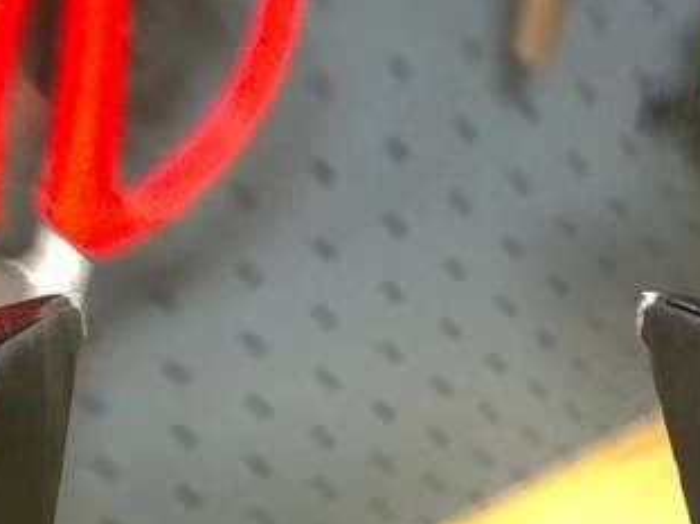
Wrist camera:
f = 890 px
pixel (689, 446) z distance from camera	101 millimetres
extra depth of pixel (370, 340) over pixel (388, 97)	48 millimetres
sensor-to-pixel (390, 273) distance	287 millimetres
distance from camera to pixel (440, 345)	318 millimetres
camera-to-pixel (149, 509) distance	283 millimetres
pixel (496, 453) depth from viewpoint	369 millimetres
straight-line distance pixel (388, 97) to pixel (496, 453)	179 millimetres
